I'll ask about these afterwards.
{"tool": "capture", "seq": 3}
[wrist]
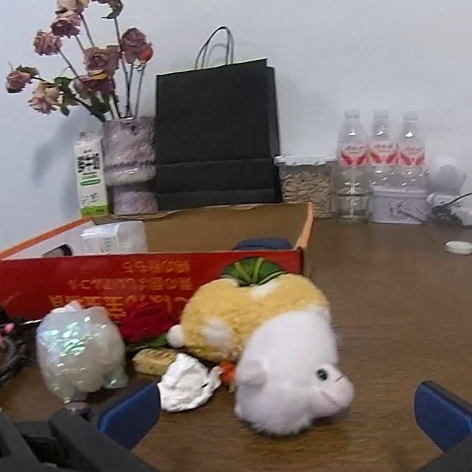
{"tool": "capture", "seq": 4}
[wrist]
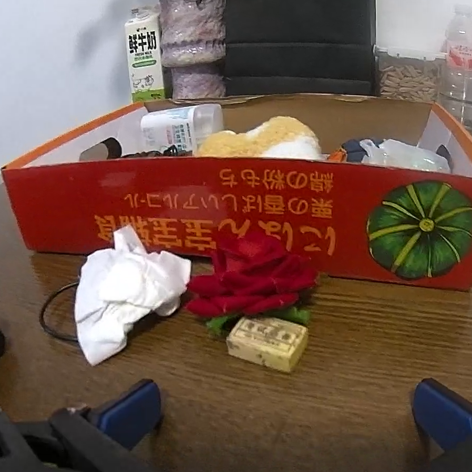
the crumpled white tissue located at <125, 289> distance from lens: 18.4 cm.
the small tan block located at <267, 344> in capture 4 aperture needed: 2.3 cm.
